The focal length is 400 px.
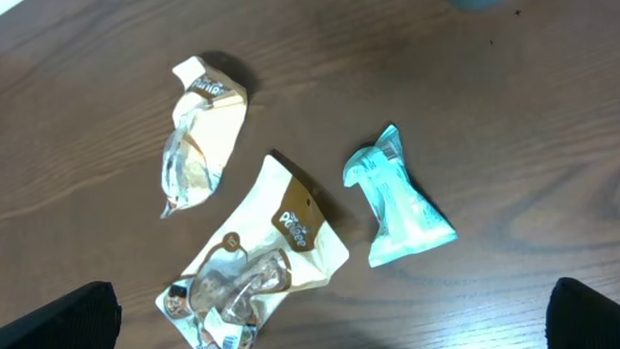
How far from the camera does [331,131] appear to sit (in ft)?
1.481

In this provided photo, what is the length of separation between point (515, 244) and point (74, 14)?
0.678 meters

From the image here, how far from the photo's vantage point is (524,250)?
379mm

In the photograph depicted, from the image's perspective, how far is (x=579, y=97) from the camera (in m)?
0.374

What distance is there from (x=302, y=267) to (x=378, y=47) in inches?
9.88

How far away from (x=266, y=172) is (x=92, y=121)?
0.295 meters

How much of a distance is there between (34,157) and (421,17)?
586mm

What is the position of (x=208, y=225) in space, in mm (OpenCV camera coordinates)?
(-124, 62, 491)

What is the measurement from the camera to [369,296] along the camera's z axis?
42.1cm

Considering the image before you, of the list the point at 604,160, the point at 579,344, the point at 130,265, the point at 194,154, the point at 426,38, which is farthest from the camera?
the point at 130,265

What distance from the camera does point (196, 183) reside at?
0.467 metres

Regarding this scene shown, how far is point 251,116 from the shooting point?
486 millimetres

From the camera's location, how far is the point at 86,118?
0.576 metres

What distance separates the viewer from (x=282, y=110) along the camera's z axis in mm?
473

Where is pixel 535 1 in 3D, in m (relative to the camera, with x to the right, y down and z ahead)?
(0.224, -0.172, 0.394)

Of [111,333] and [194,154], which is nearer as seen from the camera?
[111,333]

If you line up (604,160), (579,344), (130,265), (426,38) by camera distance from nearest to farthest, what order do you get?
(579,344)
(604,160)
(426,38)
(130,265)

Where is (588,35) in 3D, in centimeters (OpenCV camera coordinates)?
(26.4, -13.2, 37.6)

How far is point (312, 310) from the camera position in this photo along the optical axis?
17.32 inches

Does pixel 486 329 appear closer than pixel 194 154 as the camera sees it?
Yes

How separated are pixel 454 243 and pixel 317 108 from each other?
205 millimetres

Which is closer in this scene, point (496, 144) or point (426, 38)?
point (496, 144)

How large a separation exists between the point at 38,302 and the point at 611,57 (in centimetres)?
75.8
